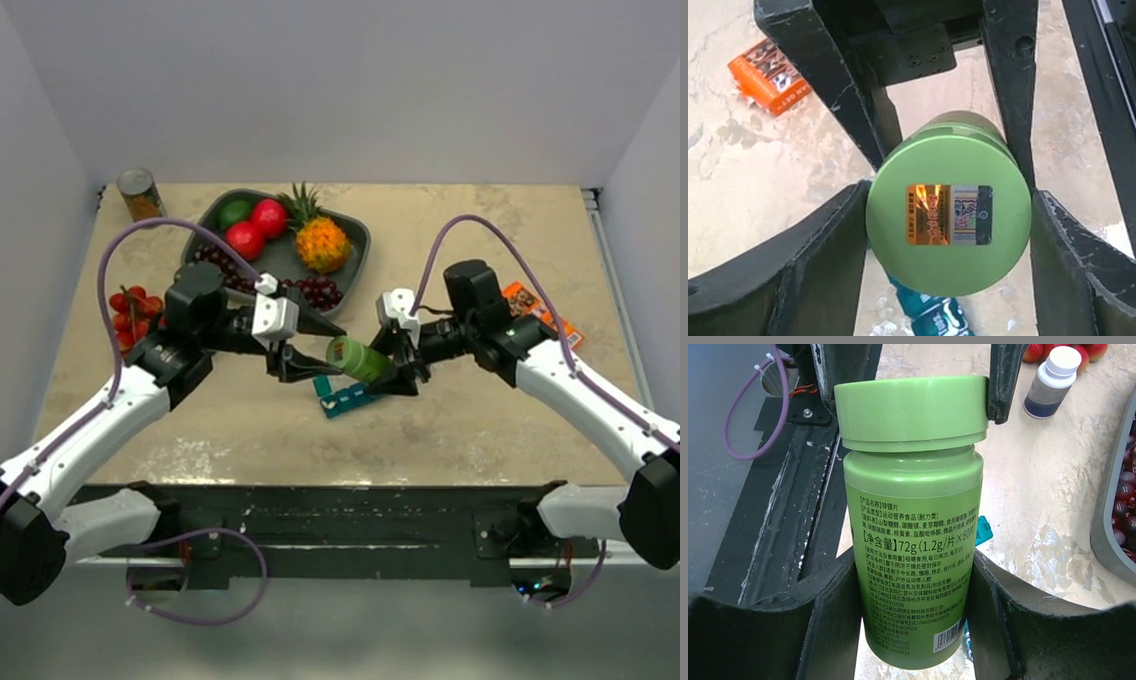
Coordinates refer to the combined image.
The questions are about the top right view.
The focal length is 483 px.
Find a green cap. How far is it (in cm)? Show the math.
Pixel: (950, 162)
Edges: (874, 250), (1019, 171)
Span in pixels = √((1019 - 874)² + (250 - 171)²) = 165 px
Real span ≈ 4.8 cm
Depth = focal length × real span / span in pixels = 483 × 4.8 / 165 = 14.1 cm
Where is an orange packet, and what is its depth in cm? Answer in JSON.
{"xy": [771, 77], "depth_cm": 54.7}
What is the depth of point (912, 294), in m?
0.381
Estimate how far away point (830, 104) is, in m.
0.191
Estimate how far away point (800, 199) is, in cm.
47.3
